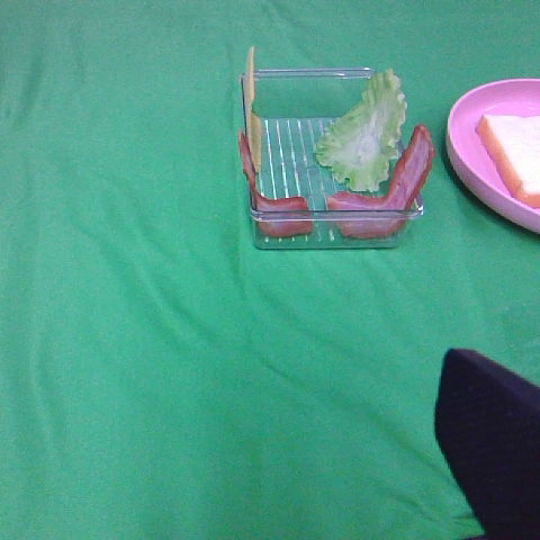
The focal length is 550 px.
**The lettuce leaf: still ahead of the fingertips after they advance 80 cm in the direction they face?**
No.

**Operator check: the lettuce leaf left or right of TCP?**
Right.

